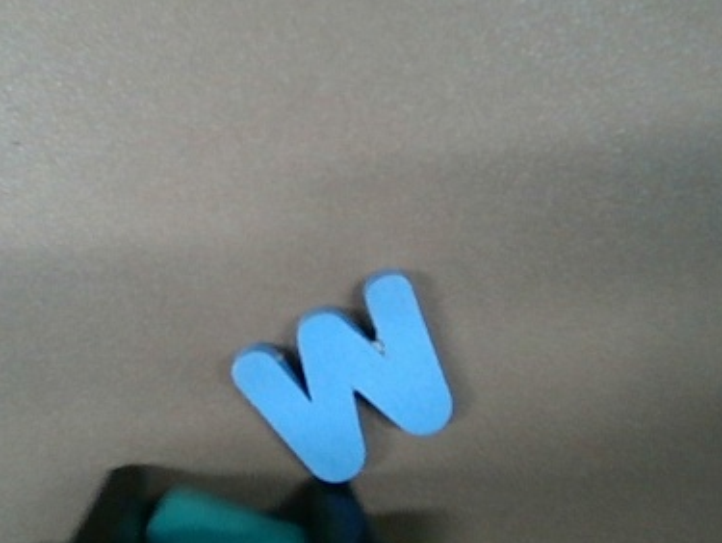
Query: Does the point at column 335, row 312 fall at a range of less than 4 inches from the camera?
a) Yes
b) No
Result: b)
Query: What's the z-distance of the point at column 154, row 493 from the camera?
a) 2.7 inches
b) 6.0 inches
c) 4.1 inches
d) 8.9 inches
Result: b)
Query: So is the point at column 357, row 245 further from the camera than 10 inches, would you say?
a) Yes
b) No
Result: b)
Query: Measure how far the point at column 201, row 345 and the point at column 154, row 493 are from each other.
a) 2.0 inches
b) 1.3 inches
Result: b)
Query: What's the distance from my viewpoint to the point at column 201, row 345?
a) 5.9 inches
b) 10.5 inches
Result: a)
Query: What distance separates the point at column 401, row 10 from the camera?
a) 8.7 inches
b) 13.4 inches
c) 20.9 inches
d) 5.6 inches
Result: d)
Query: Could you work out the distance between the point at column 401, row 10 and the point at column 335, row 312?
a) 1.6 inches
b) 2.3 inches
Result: b)
